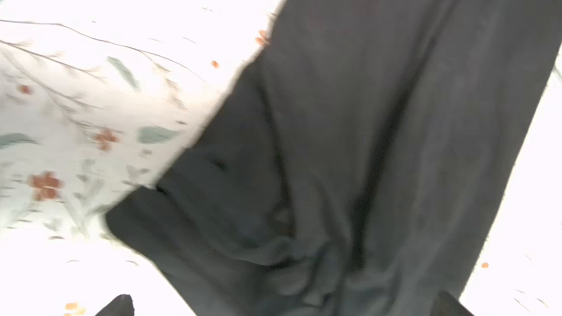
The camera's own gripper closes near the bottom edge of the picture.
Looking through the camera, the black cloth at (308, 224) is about 7.9 inches away.
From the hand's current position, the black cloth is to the right.
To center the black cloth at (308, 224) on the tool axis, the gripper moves 0.8 inches right and 1.9 inches down.
